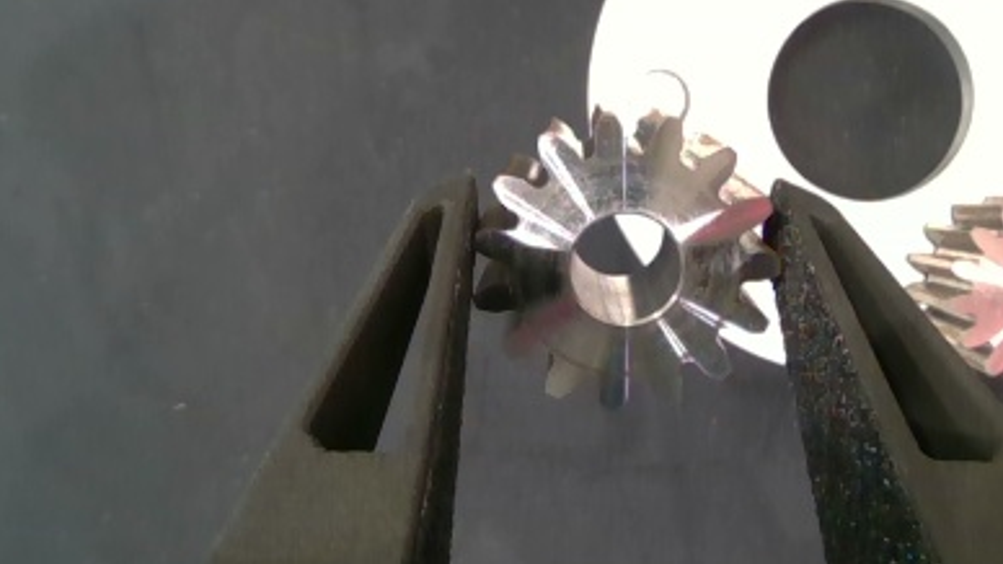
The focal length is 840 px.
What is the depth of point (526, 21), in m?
0.215
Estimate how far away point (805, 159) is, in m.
0.213
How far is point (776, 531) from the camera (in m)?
0.221
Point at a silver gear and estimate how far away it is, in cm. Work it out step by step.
Position in the image: (621, 324)
Edge pixels: (625, 130), (655, 384)
Size in pixels = √((655 − 625)² + (384 − 130)²) = 256 px
True size ≈ 3.5 cm
Distance from the camera = focal length × true size / size in pixels = 840 × 3.5 / 256 = 11.5 cm
